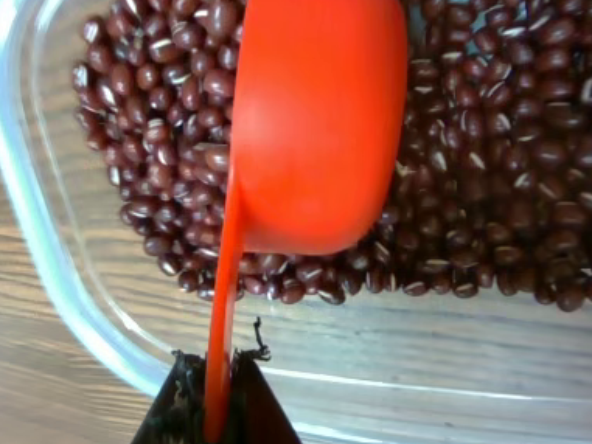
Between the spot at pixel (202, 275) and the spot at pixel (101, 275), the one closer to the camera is the spot at pixel (202, 275).
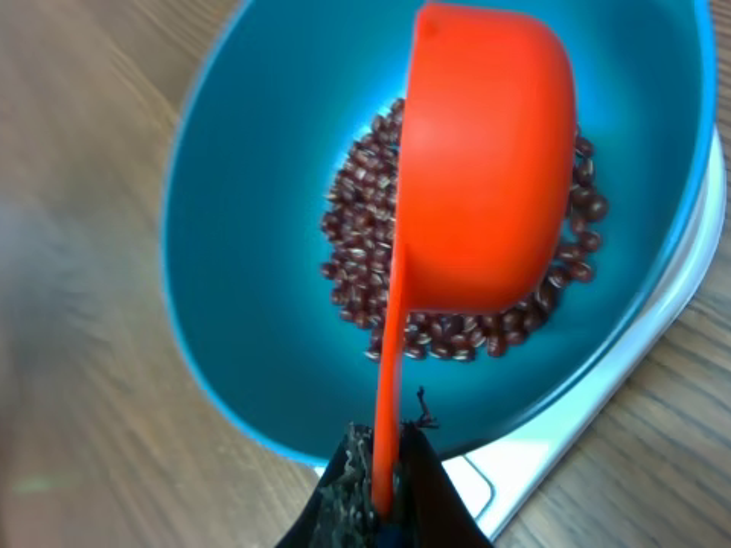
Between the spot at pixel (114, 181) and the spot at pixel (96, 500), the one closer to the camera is the spot at pixel (96, 500).
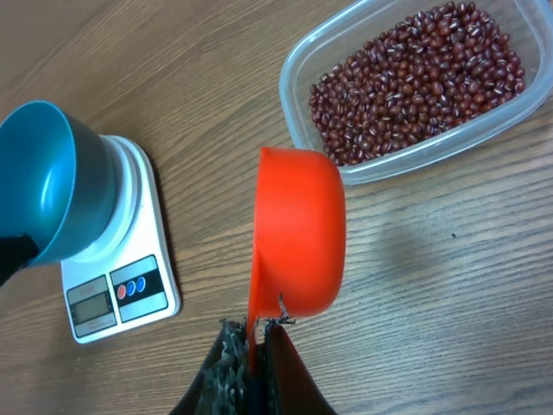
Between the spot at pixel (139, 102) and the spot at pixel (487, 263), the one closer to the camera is the spot at pixel (487, 263).
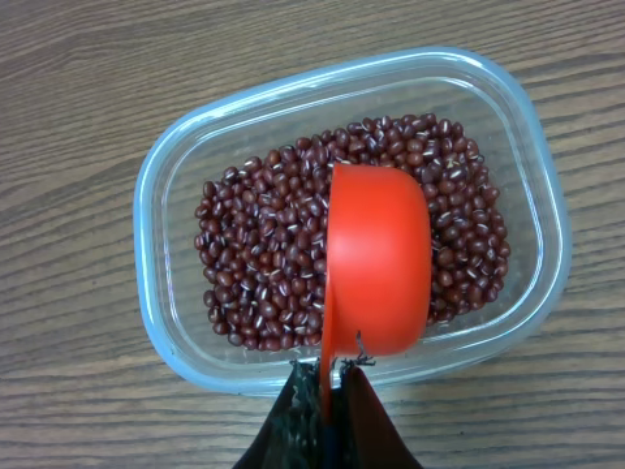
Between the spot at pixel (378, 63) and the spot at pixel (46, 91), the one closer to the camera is the spot at pixel (378, 63).
